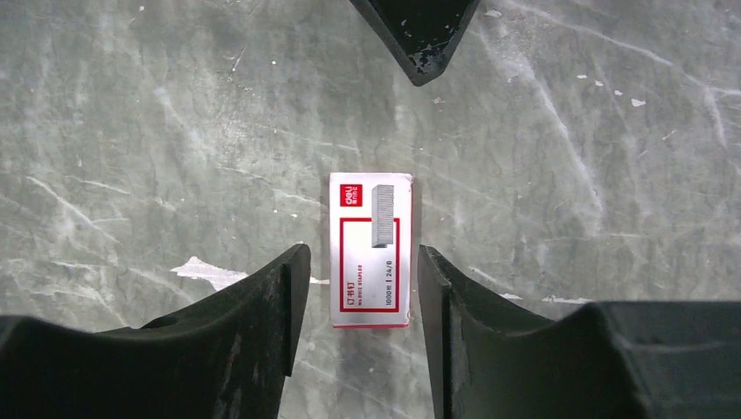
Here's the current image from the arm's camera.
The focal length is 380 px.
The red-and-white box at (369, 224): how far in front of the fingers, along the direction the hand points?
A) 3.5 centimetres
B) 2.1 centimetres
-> B
